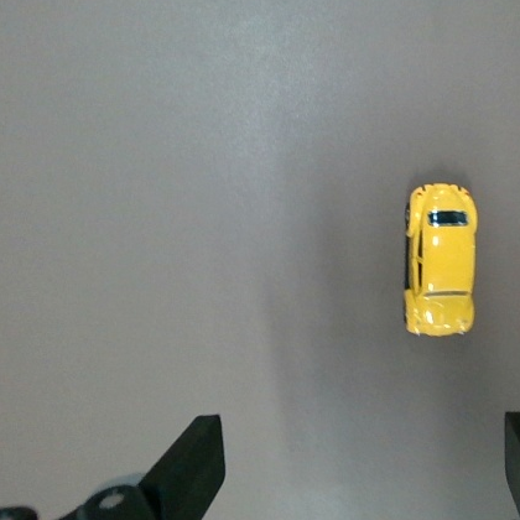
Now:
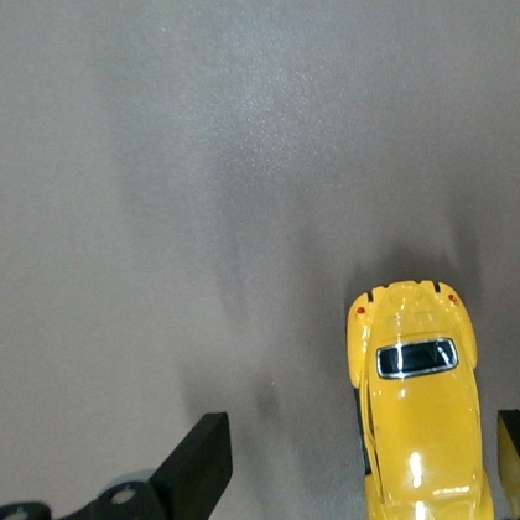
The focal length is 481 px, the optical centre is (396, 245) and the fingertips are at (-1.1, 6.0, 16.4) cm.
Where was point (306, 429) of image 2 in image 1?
[371, 260]
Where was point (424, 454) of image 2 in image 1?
[446, 267]
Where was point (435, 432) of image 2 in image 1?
[453, 256]
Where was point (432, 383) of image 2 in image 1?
[455, 231]
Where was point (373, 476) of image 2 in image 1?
[414, 283]
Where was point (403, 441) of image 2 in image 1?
[437, 257]
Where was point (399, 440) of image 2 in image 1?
[435, 256]
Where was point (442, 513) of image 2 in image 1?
[449, 305]
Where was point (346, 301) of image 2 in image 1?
[408, 190]
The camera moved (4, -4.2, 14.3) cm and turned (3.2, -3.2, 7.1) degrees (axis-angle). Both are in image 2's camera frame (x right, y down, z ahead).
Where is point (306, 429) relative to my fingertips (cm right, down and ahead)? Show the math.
Match in image 1: (371, 260)
Lens distortion: small
Corrected for the turn = (371, 260) rotated by (-3.2, 3.2, -7.1) degrees = (402, 288)
Disparity in y = 288 − 429 = -141 px
Pixels from centre = 288 − 245 = 43 px
Depth = (focal length × move down − pixels from centre × move ahead) ÷ disparity = (481 × (-4.2) − 43 × 14.3) ÷ (-141) = (-2020.2 − 614.9) ÷ (-141) = -2635.1 ÷ (-141) = 18.7 cm
Right of the camera = (x − centre x) × depth ÷ focal length = (306 − 396) × 18.7 ÷ 481 = -3.5 cm
Down from the camera = (y − centre y) × depth ÷ focal length = (429 − 245) × 18.7 ÷ 481 = 7.2 cm
Offset = (right, down, depth) − fingertips = (-3.5, 7.2, 18.7) − (-1.1, 6.0, 16.4) = (-2.4, 1.2, 2.3) cm
Between the fingers? no
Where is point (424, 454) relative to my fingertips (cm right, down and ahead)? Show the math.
Match in image 1: (446, 267)
Lens distortion: small
Corrected for the turn = (446, 267) rotated by (-3.2, 3.2, -7.1) degrees = (478, 286)
Disparity in y = 286 − 454 = -168 px
Pixels from centre = 286 − 245 = 41 px
Depth = (focal length × move down − pixels from centre × move ahead) ÷ disparity = (481 × (-4.2) − 41 × 14.3) ÷ (-168) = (-2020.2 − 586.3) ÷ (-168) = -2606.5 ÷ (-168) = 15.5 cm
Right of the camera = (x − centre x) × depth ÷ focal length = (424 − 396) × 15.5 ÷ 481 = 0.9 cm
Down from the camera = (y − centre y) × depth ÷ focal length = (454 − 245) × 15.5 ÷ 481 = 6.7 cm
Offset = (right, down, depth) − fingertips = (0.9, 6.7, 15.5) − (-1.1, 6.0, 16.4) = (2.0, 0.7, -0.9) cm
Between the fingers? yes
